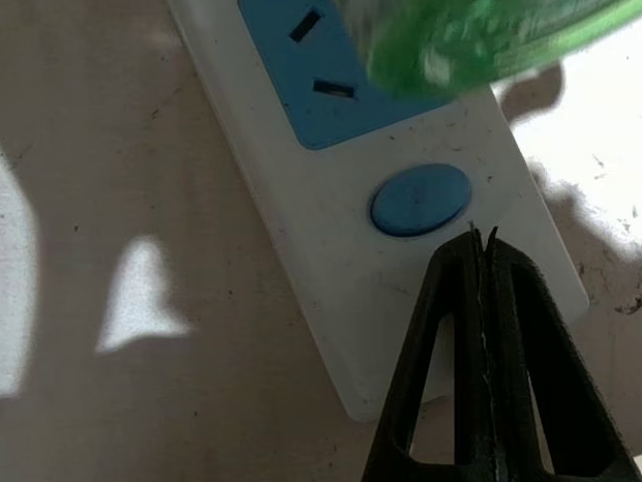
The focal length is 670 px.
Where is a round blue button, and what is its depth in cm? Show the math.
Pixel: (421, 198)
Endpoints: (405, 171), (434, 229)
Apparent span = sqrt((434 - 405)**2 + (229 - 171)**2) = 65 px
Real span ~ 1.4 cm
Distance = focal length * real span / apparent span = 670 * 1.4 / 65 = 14.4 cm
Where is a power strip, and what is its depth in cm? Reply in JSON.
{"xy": [333, 221], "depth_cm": 13.7}
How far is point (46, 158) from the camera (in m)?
0.131
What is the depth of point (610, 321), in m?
0.170
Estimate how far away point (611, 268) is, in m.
0.173
